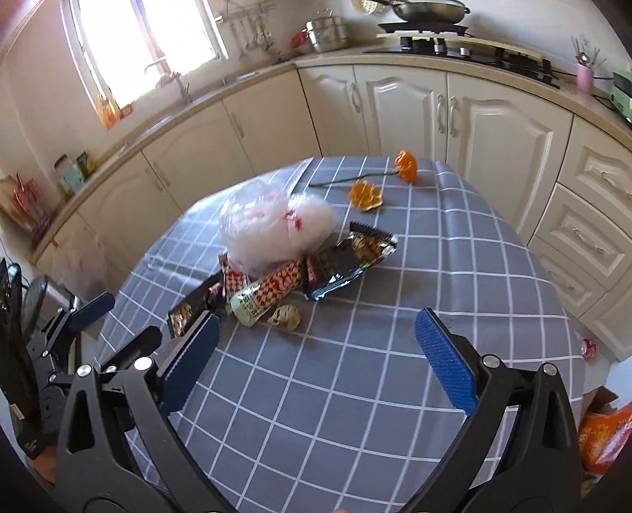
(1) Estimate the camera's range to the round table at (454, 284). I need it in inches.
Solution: Around 7.1 in.
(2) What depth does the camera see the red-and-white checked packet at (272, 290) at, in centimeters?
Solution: I'd say 21.1 cm.
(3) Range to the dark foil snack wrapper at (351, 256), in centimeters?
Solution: I'd say 21.2 cm.
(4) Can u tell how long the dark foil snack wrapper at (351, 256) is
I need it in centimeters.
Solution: I make the dark foil snack wrapper at (351, 256) about 8.6 cm.
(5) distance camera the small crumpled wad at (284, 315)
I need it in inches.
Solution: Roughly 7.5 in from the viewpoint.
